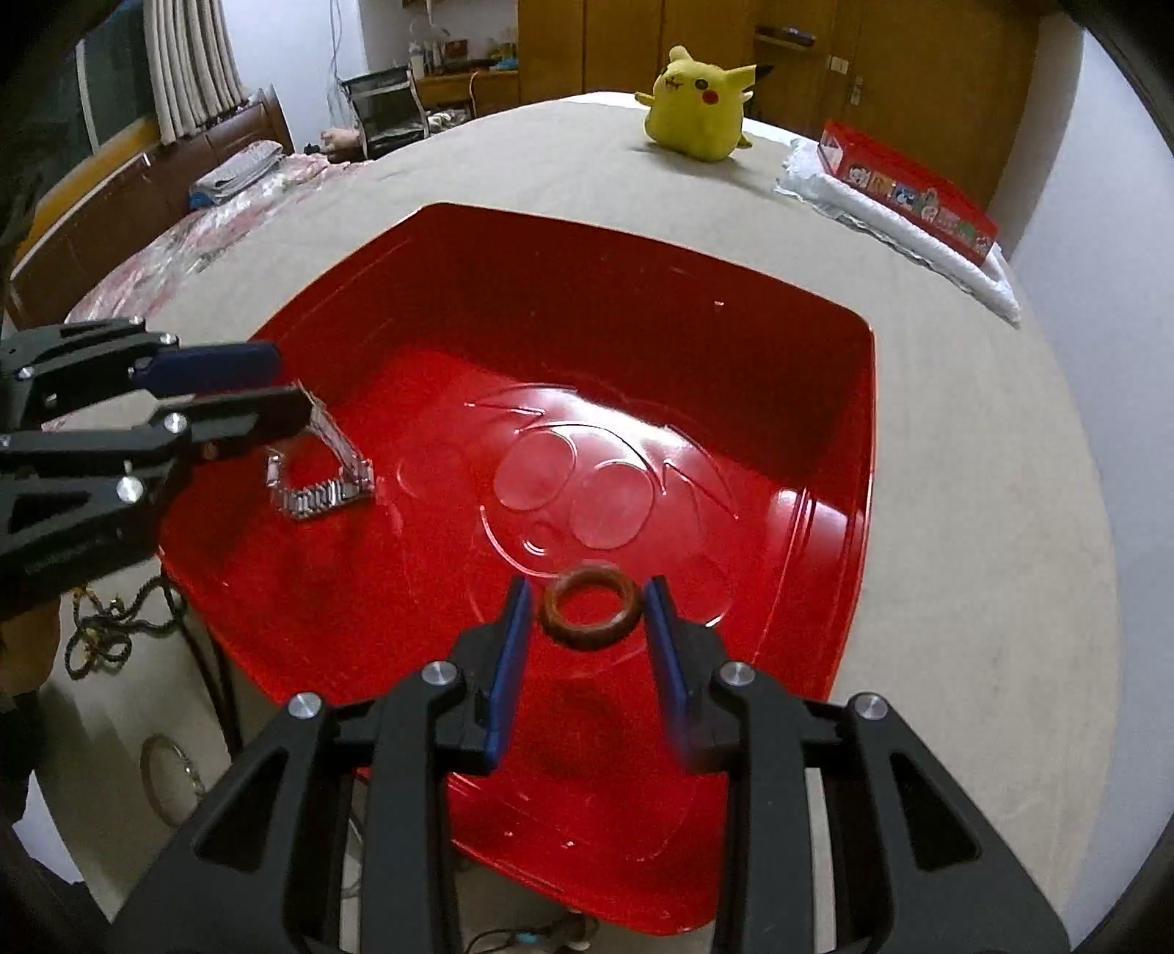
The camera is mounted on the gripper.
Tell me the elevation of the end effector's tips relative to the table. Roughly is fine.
The tips are 37 millimeters up.

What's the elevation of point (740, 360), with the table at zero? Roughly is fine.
It's 22 millimeters up.

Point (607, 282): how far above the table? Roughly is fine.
Its height is 38 millimeters.

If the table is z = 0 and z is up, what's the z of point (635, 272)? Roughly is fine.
Its height is 47 millimeters.

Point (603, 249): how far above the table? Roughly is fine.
It's 55 millimeters up.

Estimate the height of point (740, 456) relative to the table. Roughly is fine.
It's 0 millimeters up.

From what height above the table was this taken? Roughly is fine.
The camera is at 165 millimeters.

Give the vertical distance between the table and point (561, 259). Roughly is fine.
It's 44 millimeters up.

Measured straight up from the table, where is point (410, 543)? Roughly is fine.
Its height is 0 millimeters.

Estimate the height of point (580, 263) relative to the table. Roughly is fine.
Its height is 44 millimeters.

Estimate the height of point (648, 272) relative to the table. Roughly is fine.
Its height is 49 millimeters.

